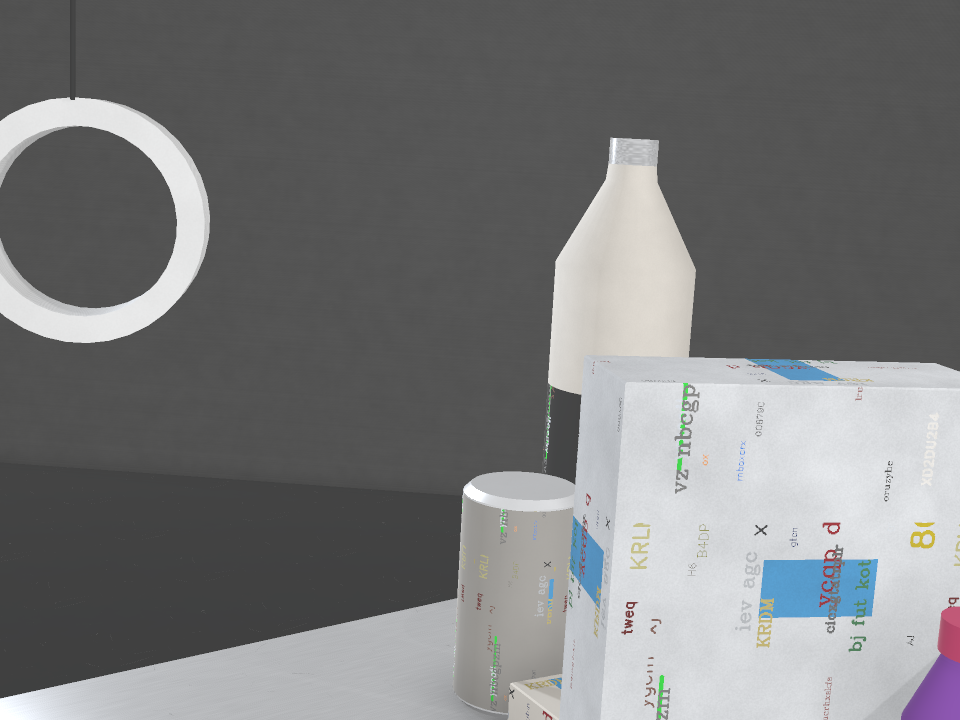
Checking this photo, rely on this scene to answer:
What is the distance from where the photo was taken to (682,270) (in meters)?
0.792

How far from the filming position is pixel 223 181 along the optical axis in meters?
3.683

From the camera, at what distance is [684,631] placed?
0.518 meters

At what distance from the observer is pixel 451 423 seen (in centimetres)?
375.1

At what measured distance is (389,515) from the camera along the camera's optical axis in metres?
3.553

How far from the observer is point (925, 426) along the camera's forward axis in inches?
20.53

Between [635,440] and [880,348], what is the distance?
330.1 centimetres

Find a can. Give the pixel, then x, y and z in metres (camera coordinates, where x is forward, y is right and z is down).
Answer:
(511, 585), at (0.685, 0.017, 0.118)

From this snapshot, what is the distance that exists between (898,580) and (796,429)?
81 mm

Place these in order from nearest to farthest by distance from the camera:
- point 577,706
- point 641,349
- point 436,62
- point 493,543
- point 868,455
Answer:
point 868,455
point 577,706
point 493,543
point 641,349
point 436,62

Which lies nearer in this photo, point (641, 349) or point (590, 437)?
point (590, 437)

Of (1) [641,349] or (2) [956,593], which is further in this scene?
(1) [641,349]

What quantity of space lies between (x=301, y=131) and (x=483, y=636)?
309.2 cm

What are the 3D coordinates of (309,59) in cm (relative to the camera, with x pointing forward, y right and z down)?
(360.9, -47.2, -83.2)

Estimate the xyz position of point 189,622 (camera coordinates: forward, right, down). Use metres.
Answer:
(2.720, -0.606, 0.548)

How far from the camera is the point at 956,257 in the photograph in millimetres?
3571

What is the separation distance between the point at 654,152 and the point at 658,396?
335 millimetres

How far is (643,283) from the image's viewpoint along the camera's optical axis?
0.780 m
